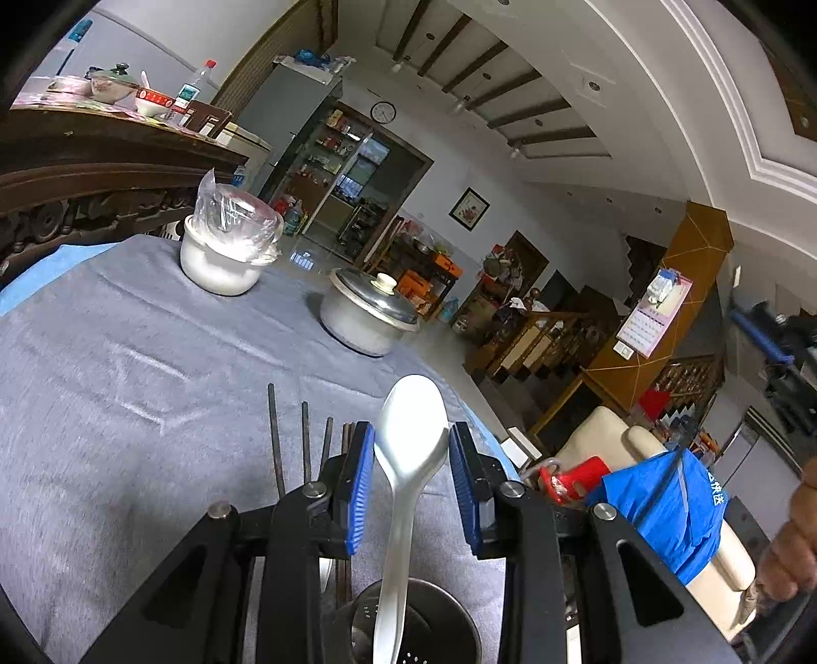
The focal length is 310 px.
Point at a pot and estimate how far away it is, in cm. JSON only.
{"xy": [364, 312], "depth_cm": 55.2}
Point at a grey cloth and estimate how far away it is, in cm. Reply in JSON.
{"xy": [185, 427], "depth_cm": 22.5}
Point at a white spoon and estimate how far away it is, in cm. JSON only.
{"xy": [412, 427], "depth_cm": 12.4}
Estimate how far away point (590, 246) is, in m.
4.952
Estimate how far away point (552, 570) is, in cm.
4.8
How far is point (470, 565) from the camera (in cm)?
29.4
